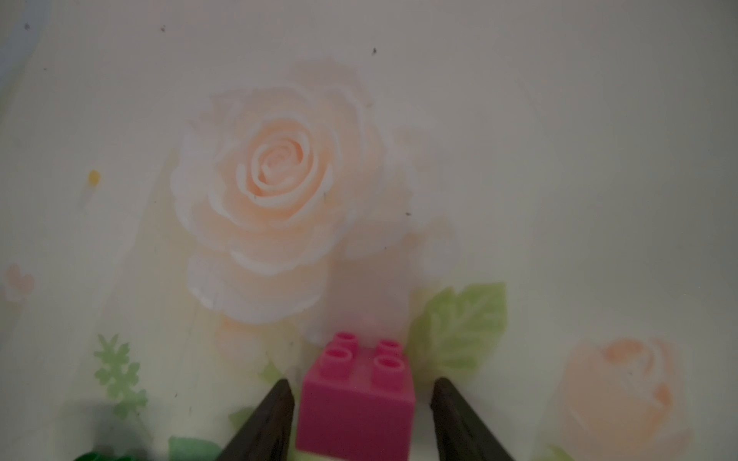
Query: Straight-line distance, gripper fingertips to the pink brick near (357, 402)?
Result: About 2.2cm
